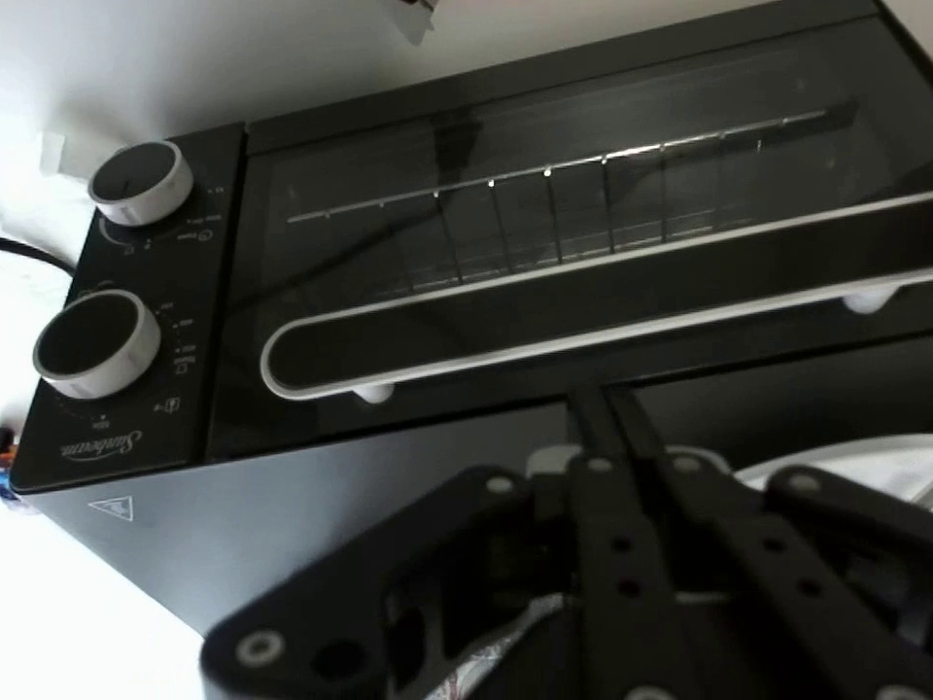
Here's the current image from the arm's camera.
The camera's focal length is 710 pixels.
the knob seen at <98, 341> physical width: 4.3 cm.
viewer distance to the oven seen at <355, 485>: 25.3 cm.
the door seen at <568, 243> distance from viewpoint: 27.9 cm.
